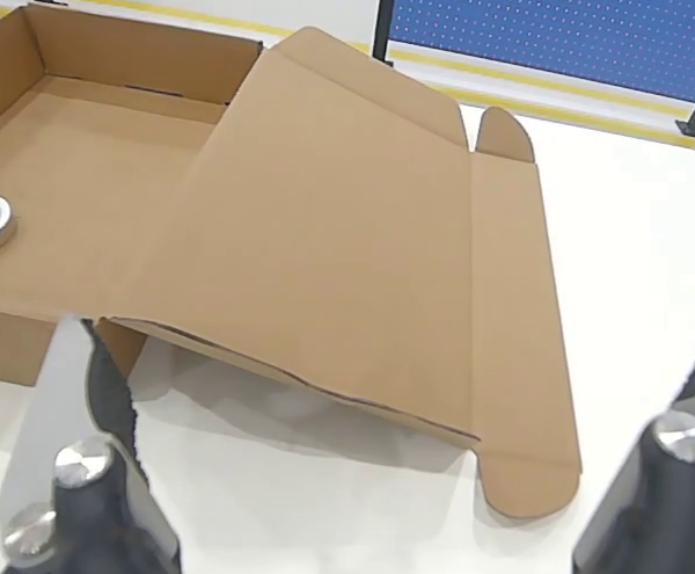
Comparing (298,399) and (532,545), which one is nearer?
(532,545)

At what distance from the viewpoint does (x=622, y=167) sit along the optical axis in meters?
0.528

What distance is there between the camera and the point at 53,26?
49.3 cm

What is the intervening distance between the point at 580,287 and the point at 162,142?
35.7cm

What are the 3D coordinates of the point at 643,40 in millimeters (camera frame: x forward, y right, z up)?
(2200, 1241, 1035)

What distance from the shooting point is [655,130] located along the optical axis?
2.299 m

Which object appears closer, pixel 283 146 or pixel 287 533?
pixel 287 533

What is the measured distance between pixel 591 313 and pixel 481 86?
220.2cm

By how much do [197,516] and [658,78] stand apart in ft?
8.811

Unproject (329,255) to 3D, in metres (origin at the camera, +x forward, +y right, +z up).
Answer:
(0.345, -0.010, 0.019)

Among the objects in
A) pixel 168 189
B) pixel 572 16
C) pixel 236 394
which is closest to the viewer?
pixel 236 394

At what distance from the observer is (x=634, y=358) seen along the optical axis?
14.34 inches

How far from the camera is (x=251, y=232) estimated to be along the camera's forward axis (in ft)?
1.090

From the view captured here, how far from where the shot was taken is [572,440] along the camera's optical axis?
12.35 inches

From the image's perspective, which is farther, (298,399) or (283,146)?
(283,146)

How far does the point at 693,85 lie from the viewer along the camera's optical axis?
2287 mm

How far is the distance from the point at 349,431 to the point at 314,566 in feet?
0.239

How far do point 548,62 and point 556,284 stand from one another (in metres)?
2.288

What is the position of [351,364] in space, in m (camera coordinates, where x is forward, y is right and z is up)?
(0.300, 0.003, -0.042)

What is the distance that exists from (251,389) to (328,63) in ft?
1.003

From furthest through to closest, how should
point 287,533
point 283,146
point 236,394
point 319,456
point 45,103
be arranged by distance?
point 45,103
point 283,146
point 236,394
point 319,456
point 287,533

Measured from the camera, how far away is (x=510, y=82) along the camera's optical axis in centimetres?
242.5

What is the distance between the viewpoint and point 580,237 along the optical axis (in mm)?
447
